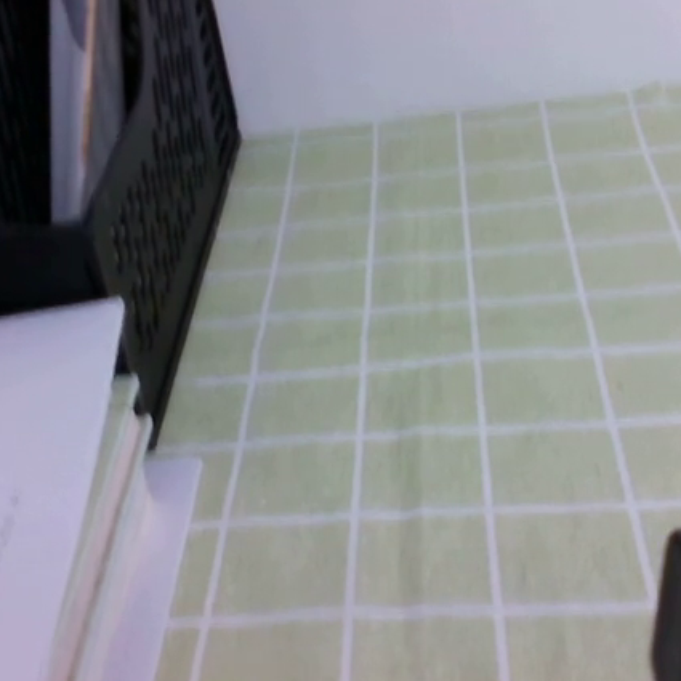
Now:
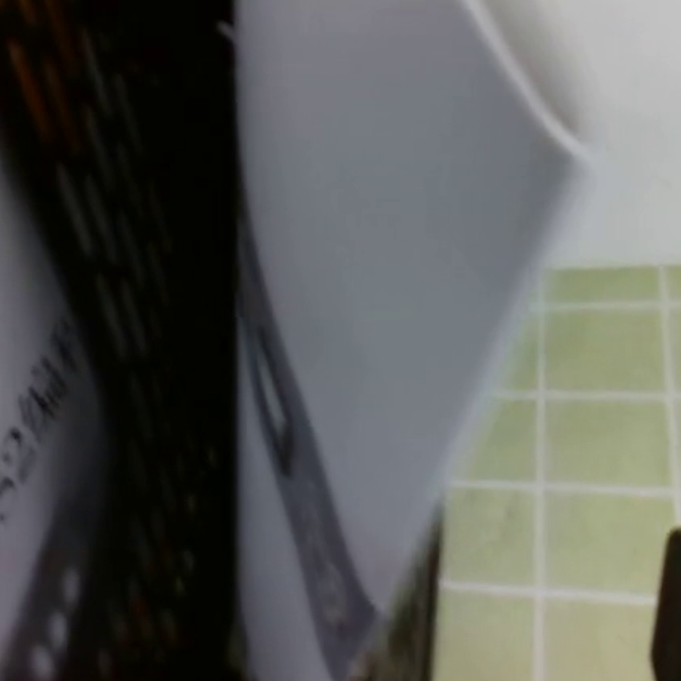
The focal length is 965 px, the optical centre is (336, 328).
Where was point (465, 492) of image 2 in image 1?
[231, 237]
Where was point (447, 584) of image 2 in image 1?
[213, 273]
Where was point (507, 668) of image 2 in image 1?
[248, 308]
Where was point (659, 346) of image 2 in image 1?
[373, 160]
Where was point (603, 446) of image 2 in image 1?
[329, 207]
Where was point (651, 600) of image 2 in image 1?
[351, 268]
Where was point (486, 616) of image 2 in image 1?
[237, 288]
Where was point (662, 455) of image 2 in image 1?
[368, 206]
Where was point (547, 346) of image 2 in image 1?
[298, 168]
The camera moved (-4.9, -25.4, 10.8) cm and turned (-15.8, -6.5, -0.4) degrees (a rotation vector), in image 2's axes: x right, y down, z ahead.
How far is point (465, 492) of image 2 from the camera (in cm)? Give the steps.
Match in image 1: (231, 237)
Lens distortion: small
Without the rotation = (231, 237) rotated by (15.8, 6.5, 0.4) degrees = (340, -45)
Parallax in y = -45 - 492 = -537 px
Pixels from centre = -45 - 328 = -373 px
Depth = (focal length * move down - pixels from centre * move ahead) / parallax = (965 * (-25.4) - (-373) * 10.8) / (-537) = (-24511 - (-4028.4)) / (-537) = -20482.6 / (-537) = 38.1 cm
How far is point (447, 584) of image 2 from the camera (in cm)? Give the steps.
Match in image 1: (213, 273)
Lens distortion: small
Without the rotation = (213, 273) rotated by (15.8, 6.5, 0.4) degrees = (321, -5)
Parallax in y = -5 - 584 = -589 px
Pixels from centre = -5 - 328 = -333 px
Depth = (focal length * move down - pixels from centre * move ahead) / parallax = (965 * (-25.4) - (-333) * 10.8) / (-589) = (-24511 - (-3596.4)) / (-589) = -20914.6 / (-589) = 35.5 cm
